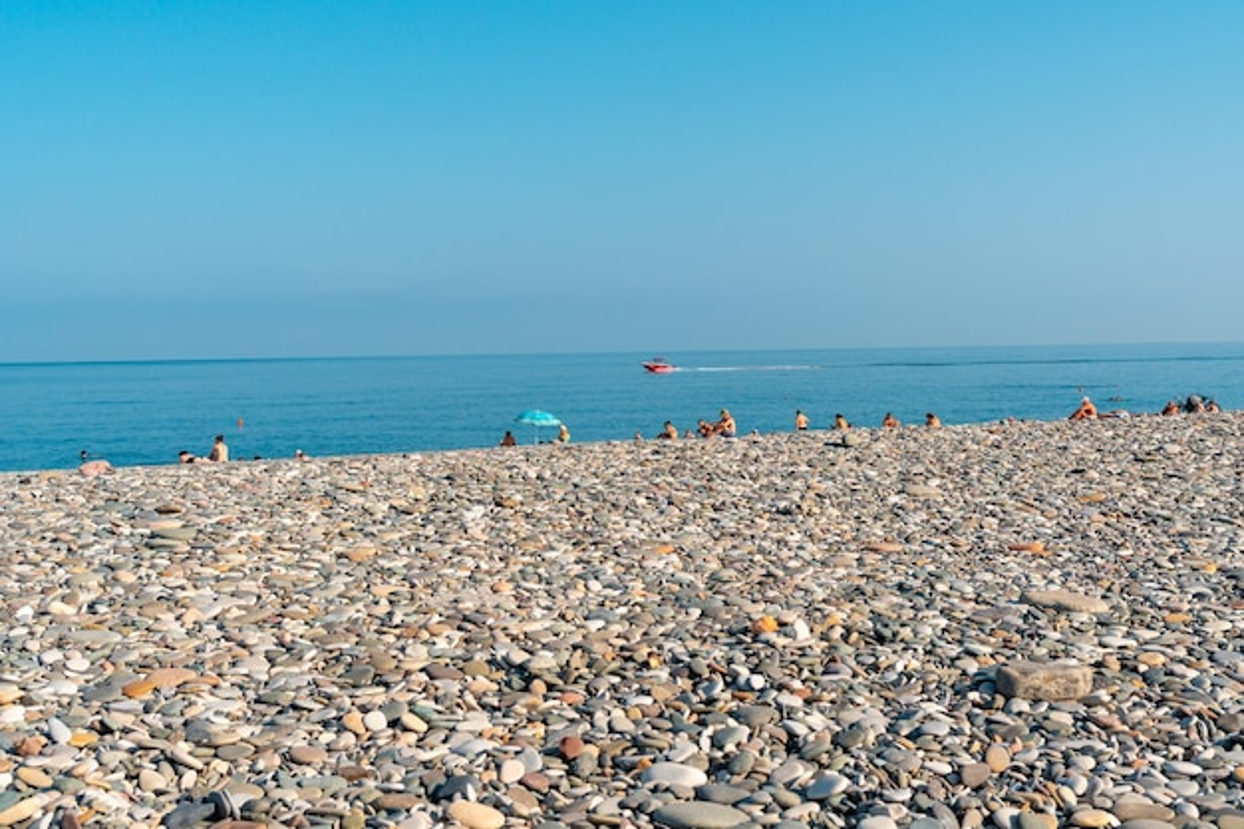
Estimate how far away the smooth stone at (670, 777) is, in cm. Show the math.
Endpoints: (643, 772), (707, 777)
True size ≈ 32.8 cm
Size in pixels = √((707 − 643)² + (777 − 772)²) = 64 px
Focal length ≈ 1090 px
Depth = focal length × true size ÷ size in pixels = 1090 × 32.8 ÷ 64 = 558.6 cm
